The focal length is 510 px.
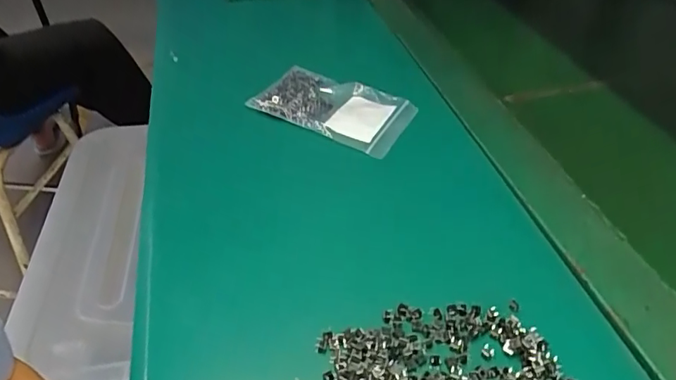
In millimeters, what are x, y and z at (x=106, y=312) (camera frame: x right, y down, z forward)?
(-342, 182, 761)

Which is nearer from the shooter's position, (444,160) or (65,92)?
(444,160)

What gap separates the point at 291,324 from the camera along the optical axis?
716mm

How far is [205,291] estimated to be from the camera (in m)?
0.752

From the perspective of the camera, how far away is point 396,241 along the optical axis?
23.21 inches

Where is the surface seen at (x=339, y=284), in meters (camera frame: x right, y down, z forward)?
(0.002, 0.124, 0.671)

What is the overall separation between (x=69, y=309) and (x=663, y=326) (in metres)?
0.758

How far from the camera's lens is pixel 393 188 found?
52.2cm

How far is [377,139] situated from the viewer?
488 mm

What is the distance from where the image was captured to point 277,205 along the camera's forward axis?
0.634m

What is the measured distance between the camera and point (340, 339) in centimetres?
31.7

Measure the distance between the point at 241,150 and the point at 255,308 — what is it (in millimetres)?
245

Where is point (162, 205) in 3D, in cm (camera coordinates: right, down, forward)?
(-25.4, 2.3, 74.4)

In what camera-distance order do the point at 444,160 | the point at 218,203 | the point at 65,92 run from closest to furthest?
the point at 444,160 → the point at 218,203 → the point at 65,92

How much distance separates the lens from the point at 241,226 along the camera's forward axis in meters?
0.691

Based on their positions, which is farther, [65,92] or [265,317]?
[65,92]

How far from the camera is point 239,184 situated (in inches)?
25.87

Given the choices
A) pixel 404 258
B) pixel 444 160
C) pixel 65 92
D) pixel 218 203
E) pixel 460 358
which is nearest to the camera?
pixel 460 358

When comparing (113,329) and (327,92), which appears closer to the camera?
(327,92)

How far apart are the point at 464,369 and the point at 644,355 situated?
0.379 ft

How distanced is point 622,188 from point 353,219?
0.807m

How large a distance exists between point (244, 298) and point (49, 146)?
1.268 meters
